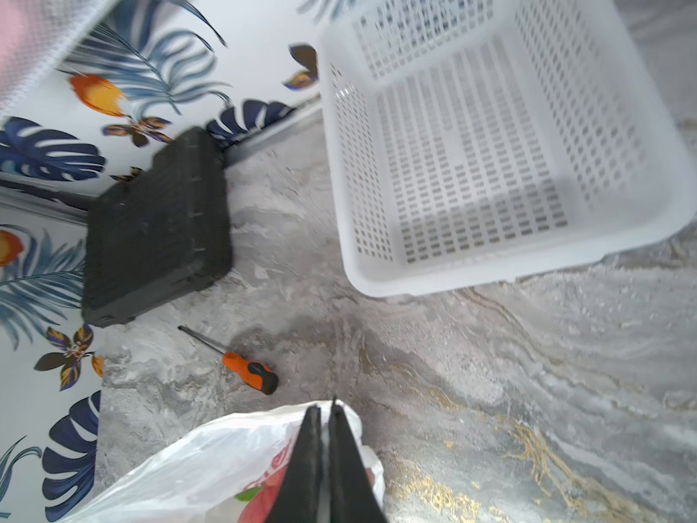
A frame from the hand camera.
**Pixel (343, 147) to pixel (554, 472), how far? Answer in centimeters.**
approximately 38.0 centimeters

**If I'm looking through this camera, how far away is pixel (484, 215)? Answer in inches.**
approximately 14.5 inches

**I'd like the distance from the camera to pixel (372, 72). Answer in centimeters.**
approximately 44.3 centimeters

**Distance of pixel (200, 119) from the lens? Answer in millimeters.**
approximately 514 millimeters

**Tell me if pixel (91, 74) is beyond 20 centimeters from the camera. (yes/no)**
yes

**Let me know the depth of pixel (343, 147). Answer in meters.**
approximately 0.349 meters

